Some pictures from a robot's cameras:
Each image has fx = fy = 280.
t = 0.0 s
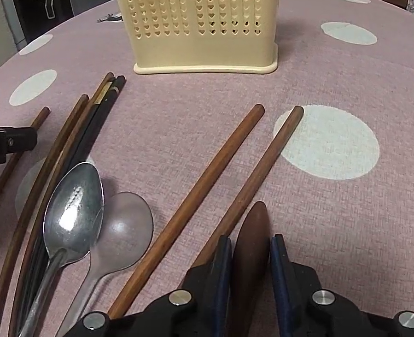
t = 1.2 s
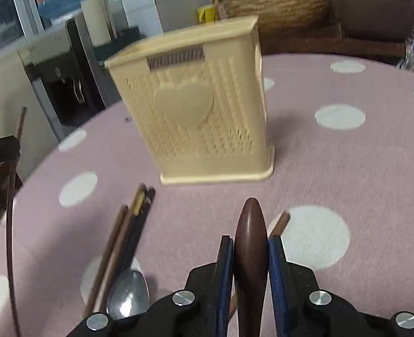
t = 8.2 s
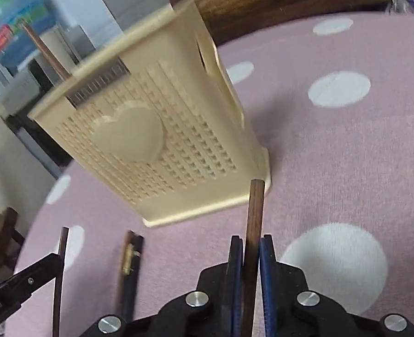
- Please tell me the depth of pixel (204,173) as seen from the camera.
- 21.5 cm
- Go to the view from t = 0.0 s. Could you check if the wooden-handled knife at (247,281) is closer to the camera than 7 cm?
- no
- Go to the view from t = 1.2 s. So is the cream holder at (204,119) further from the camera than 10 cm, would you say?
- yes
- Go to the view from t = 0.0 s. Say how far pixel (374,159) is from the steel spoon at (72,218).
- 17.9 cm
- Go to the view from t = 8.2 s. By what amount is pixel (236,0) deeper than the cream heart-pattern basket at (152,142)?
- 46.2 cm
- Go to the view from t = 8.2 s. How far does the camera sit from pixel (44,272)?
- 18.9 cm
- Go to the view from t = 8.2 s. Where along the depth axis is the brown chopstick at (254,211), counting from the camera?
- 13.7 cm
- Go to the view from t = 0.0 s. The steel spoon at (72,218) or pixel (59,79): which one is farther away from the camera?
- pixel (59,79)
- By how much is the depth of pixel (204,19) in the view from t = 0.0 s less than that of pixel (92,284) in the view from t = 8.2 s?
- 6.1 cm
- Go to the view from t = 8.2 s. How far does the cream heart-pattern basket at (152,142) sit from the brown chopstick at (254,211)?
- 9.2 cm
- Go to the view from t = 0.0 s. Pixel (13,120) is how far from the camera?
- 24.0 cm
